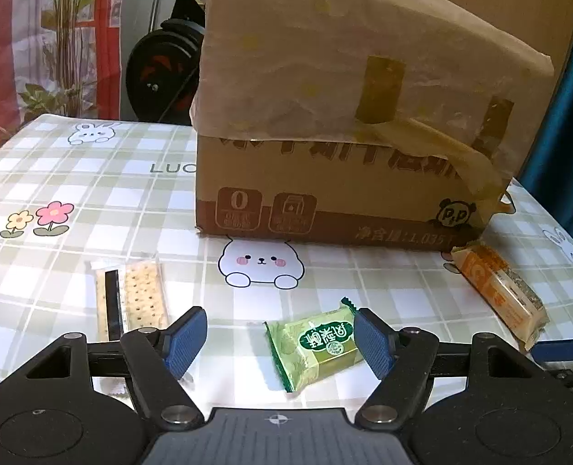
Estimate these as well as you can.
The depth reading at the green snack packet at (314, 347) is 209 mm.
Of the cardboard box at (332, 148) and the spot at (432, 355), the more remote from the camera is the cardboard box at (332, 148).
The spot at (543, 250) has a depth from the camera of 378 mm.
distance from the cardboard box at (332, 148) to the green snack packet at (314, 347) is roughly 143 mm
